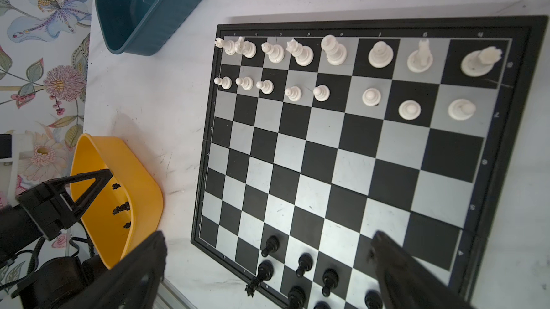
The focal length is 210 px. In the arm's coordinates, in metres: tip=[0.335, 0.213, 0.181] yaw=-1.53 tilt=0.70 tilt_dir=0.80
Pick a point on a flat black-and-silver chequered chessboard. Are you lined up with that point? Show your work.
Flat black-and-silver chequered chessboard: at (348, 157)
Going straight down, the gripper lands at: (335, 177)
Offset right in the picture ~ 0.013 m
Offset up in the picture ~ 0.020 m
Picture right, in the arm's axes = (cos(yaw), sin(yaw)) = (cos(-1.53), sin(-1.53)) = (0.041, -0.999)
Picture up, in the arm's axes = (-sin(yaw), cos(yaw)) = (0.999, 0.041)
Move = offset right * picture right + offset up * picture up = 0.013 * (0.041, -0.999) + 0.020 * (0.999, 0.041) = (0.021, -0.012) m
New position = tip + move = (0.335, 0.213) + (0.021, -0.012) = (0.356, 0.201) m
Distance to move = sqrt(0.021**2 + (-0.012)**2) = 0.024 m
Lined up (within 0.02 m)? 0.024 >= 0.02, so no
